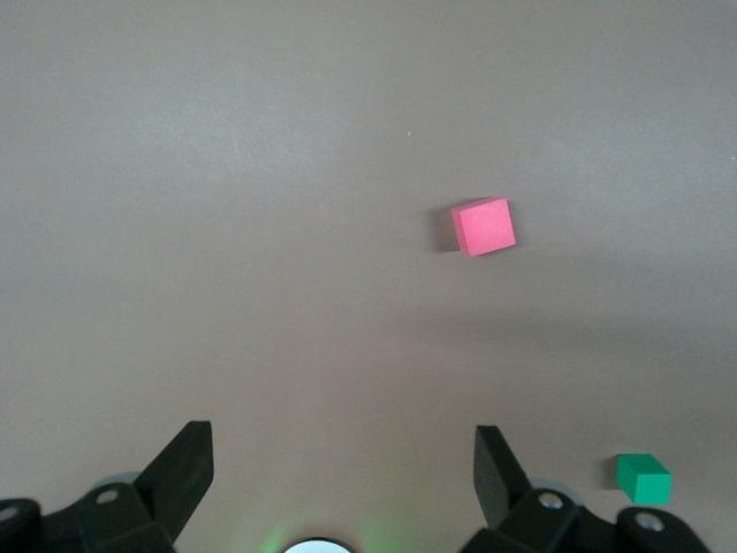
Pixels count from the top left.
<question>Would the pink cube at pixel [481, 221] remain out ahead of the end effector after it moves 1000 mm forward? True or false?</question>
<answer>False.</answer>
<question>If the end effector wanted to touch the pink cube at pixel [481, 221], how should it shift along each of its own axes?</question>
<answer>Right 0.145 m / up 0.101 m / forward 0.397 m.</answer>
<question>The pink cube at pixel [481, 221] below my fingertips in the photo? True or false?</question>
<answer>False.</answer>
